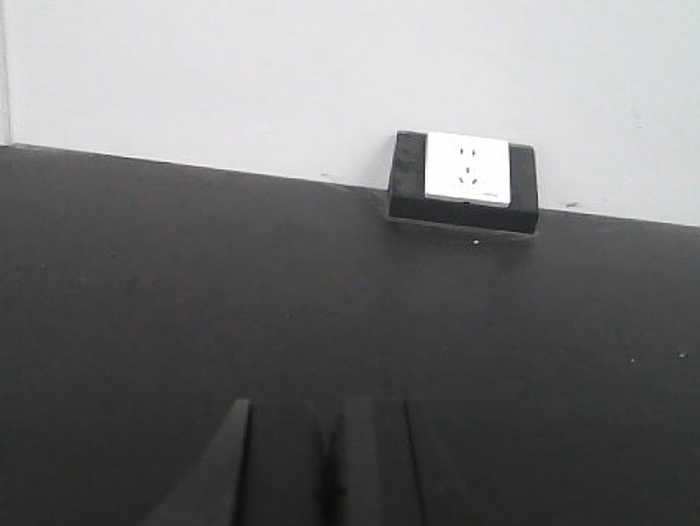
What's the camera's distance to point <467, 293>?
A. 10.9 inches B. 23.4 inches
B.
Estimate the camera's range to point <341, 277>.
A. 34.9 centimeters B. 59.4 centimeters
B.
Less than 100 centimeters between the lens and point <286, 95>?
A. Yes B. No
A.
